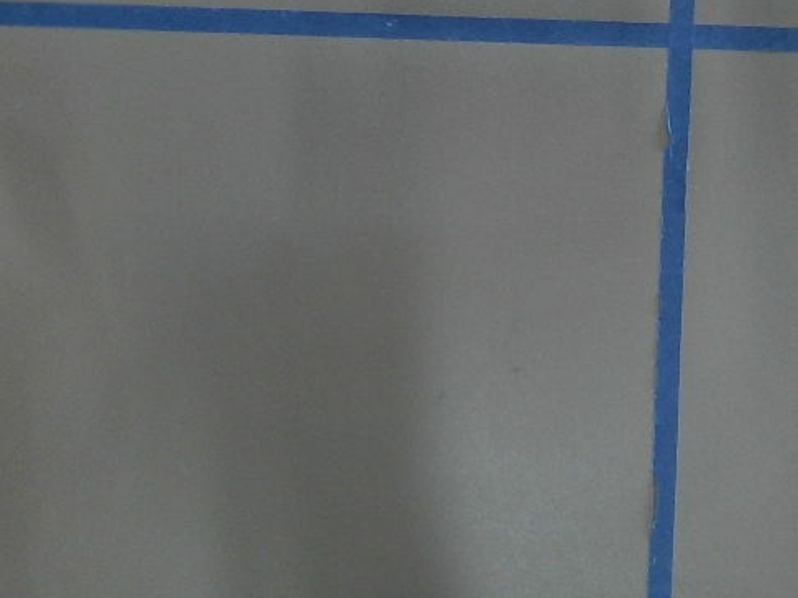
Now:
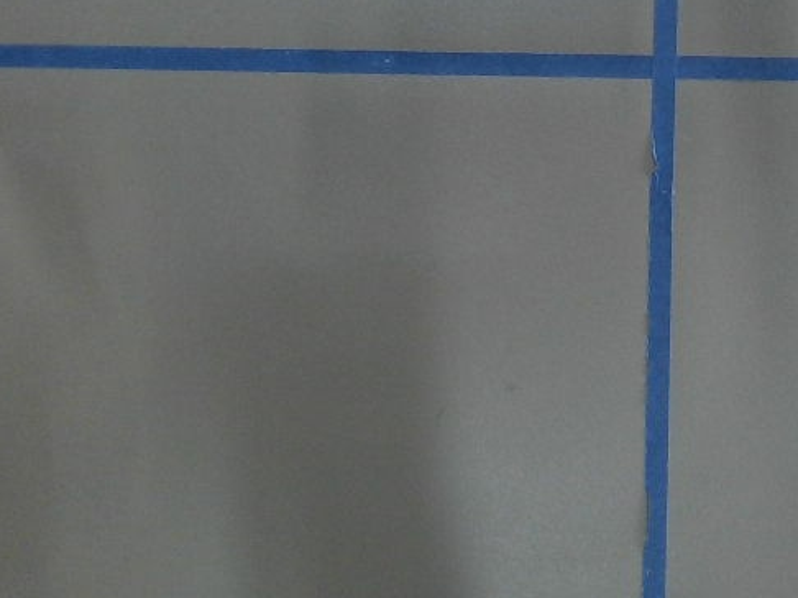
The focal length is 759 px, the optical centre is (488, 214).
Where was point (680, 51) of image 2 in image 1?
[697, 20]
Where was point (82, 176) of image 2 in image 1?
[65, 143]
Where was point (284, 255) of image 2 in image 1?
[279, 229]
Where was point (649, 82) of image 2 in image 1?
[665, 52]
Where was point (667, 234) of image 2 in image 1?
[680, 211]
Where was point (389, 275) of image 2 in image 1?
[390, 251]
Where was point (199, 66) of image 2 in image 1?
[189, 27]
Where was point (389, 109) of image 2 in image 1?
[391, 76]
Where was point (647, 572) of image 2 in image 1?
[653, 560]
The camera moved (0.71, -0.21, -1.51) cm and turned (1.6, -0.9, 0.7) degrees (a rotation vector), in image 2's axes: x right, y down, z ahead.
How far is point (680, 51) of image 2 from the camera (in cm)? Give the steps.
Same point in image 1: (697, 20)
Lens distortion: small
Without the rotation = (697, 20) rotated by (-1.6, 0.9, -0.7) degrees = (706, 39)
Disparity in x = 706 − 680 = 26 px
Pixels from centre = 706 − 488 = 218 px
Depth = (focal length × move right − pixels from centre × move ahead) / disparity = (759 × 0.71 − 218 × (-1.51)) / 26 = (538.89 − (-329.18)) / 26 = 868.07 / 26 = 33.4 cm
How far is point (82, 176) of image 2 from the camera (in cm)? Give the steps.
Same point in image 1: (65, 143)
Lens distortion: small
Without the rotation = (65, 143) rotated by (-1.6, 0.9, -0.7) degrees = (81, 170)
Disparity in y = 170 − 176 = -6 px, too small to triangulate
Depth ≈ 32.7 cm
